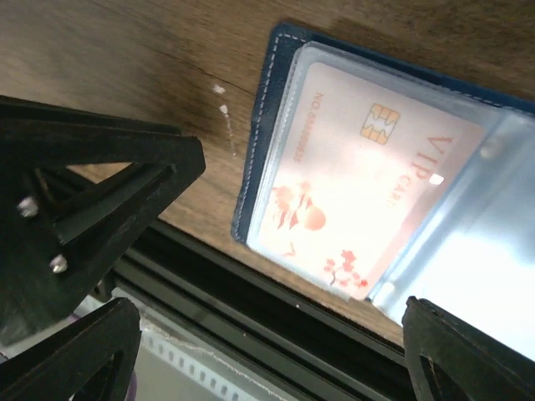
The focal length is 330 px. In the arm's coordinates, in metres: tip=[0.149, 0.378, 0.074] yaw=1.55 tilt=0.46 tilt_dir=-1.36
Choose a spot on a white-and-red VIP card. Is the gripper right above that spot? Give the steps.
White-and-red VIP card: pixel (352, 184)
Spot straight below the gripper: (323, 230)
Gap right in the picture ≈ 0.009 m
Gap up in the picture ≈ 0.024 m
Picture right, in the arm's axes = (cos(yaw), sin(yaw)) = (cos(1.55), sin(1.55)) = (0.021, 1.000)
Picture up, in the arm's axes = (-sin(yaw), cos(yaw)) = (-1.000, 0.021)
Move = gap right × picture right + gap up × picture up = 0.009 × (0.021, 1.000) + 0.024 × (-1.000, 0.021) = (-0.024, 0.010) m
Goal = tip + move = (0.149, 0.378) + (-0.024, 0.010) = (0.125, 0.388) m
Length of the move = √((-0.024)² + 0.010²) = 0.026 m
Lined up (within 0.02 m)? 0.026 ≥ 0.02, so no
